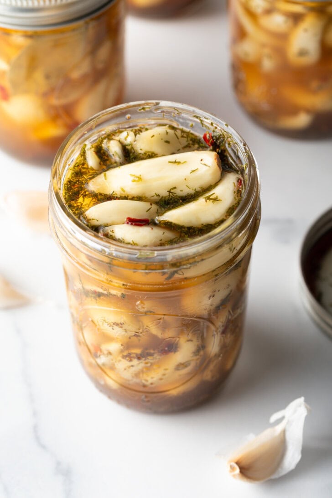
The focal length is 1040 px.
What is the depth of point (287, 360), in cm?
41.0
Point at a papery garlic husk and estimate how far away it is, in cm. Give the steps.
Location: (272, 447)
Endpoints: (240, 479), (308, 407)
Span in pixels = √((308 − 240)² + (479 − 407)²) = 99 px
Physical span ≈ 3.5 cm
Distance = focal length × physical span ÷ span in pixels = 1040 × 3.5 ÷ 99 = 36.8 cm
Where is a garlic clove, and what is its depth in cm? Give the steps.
Location: (161, 176)
Endpoints: (88, 186), (220, 167)
Span in pixels = √((220 − 88)² + (186 − 167)²) = 133 px
Physical span ≈ 4.4 cm
Distance = focal length × physical span ÷ span in pixels = 1040 × 4.4 ÷ 133 = 34.4 cm
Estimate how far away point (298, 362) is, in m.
0.410
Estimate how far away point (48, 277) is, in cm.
44.2
